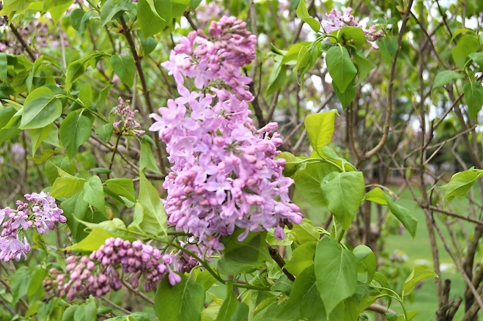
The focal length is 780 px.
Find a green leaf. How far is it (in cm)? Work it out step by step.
Position in the image: (335, 273)
Opposite edges: (332, 238), (337, 304)
Size in pixels = sqrt((337 - 332)^2 + (304 - 238)^2) = 66 px
Actual size: about 5.2 cm
Distance = focal length * actual size / size in pixels = 780 * 5.2 / 66 = 61.5 cm
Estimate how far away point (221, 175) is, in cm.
58.7
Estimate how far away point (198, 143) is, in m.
0.595
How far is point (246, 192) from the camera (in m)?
0.600
